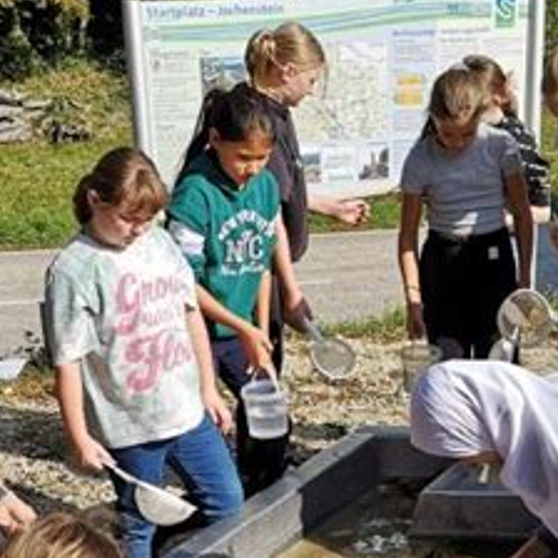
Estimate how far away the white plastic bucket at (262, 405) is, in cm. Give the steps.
Edge pixels: (265, 377), (265, 440)
Real span ≈ 23.5 cm
Span in pixels = 440 - 377 = 63 px
Focal length ≈ 1290 px
Depth = focal length * real span / span in pixels = 1290 * 23.5 / 63 = 481.2 cm
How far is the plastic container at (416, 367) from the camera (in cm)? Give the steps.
Edge pixels: (410, 340), (410, 394)
Real span ≈ 21.1 cm
Span in pixels = 394 - 340 = 54 px
Depth = focal length * real span / span in pixels = 1290 * 21.1 / 54 = 504.1 cm
